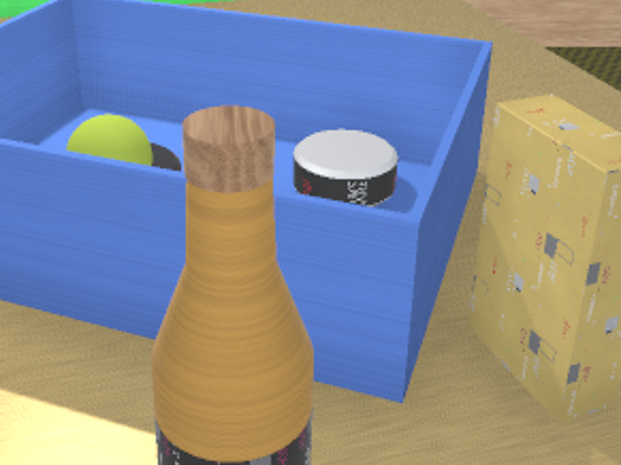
Which object lies further away from the lens, the spot at pixel [611, 318] or the can at [346, 167]? -> The can at [346, 167].
Along the camera's depth axis, how much farther is the spot at pixel [306, 171] than the spot at pixel [148, 355]? Use mm. -> Approx. 142 millimetres.
When you look at this picture and think about how far things are from the camera, which would you say is nearer, the spot at pixel [41, 135] or the spot at pixel [329, 169]? -> The spot at pixel [329, 169].
quick q: the spot at pixel [11, 105] farther from cam than the spot at pixel [248, 118]? (yes/no) -> Yes.
